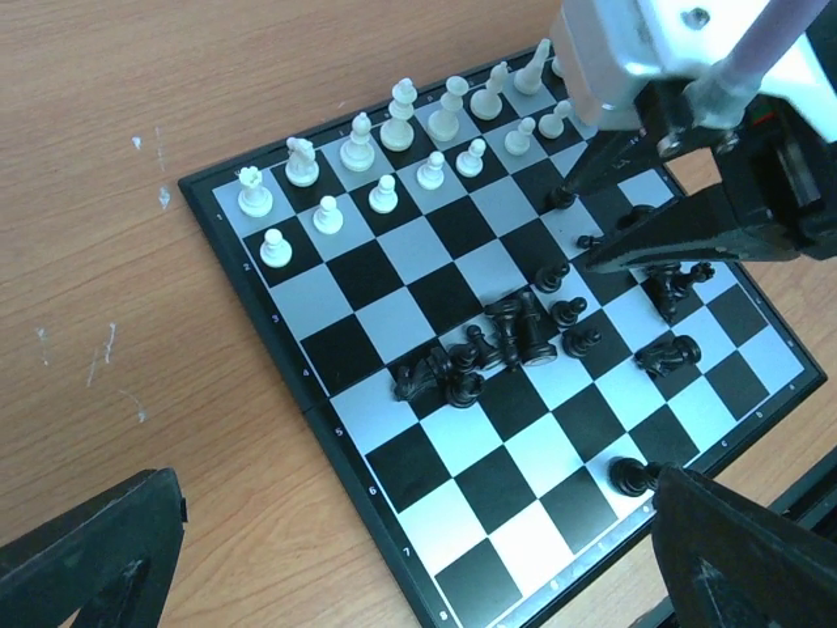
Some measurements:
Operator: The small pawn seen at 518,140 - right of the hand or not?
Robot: Yes
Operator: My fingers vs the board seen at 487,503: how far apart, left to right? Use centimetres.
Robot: Right 3.4 centimetres
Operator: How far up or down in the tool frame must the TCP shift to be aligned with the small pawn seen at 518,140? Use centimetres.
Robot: Up 3.8 centimetres
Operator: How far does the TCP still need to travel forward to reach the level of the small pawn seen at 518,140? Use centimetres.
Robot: 25.2 centimetres
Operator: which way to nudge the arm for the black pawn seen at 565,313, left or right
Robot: Right
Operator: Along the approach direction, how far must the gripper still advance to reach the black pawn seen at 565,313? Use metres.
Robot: 0.182 metres
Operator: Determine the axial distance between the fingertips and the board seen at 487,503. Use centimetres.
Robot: 11.5 centimetres
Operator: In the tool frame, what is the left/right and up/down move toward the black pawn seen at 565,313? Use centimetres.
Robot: Right 8.1 centimetres, down 4.4 centimetres
